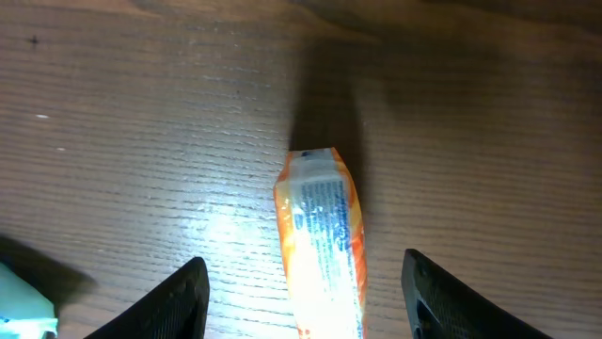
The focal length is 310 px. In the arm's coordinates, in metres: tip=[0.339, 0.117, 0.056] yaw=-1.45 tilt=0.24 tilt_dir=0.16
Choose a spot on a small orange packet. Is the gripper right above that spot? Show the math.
Small orange packet: at (318, 212)
Going straight down, the gripper lands at: (298, 263)
Gap right in the image ~ 0.006 m
Gap up in the image ~ 0.018 m
Image right, in the arm's axes = (cos(yaw), sin(yaw)) = (cos(-1.45), sin(-1.45)) = (0.121, -0.993)
Image up, in the arm's axes = (-sin(yaw), cos(yaw)) = (0.993, 0.121)
Move = gap right * image right + gap up * image up = 0.006 * (0.121, -0.993) + 0.018 * (0.993, 0.121) = (0.019, -0.004) m
New position = tip + move = (0.339, 0.117) + (0.019, -0.004) = (0.358, 0.113) m
Distance to move = sqrt(0.019**2 + (-0.004)**2) = 0.019 m
Lined up (within 0.02 m)? 0.019 < 0.02, so yes
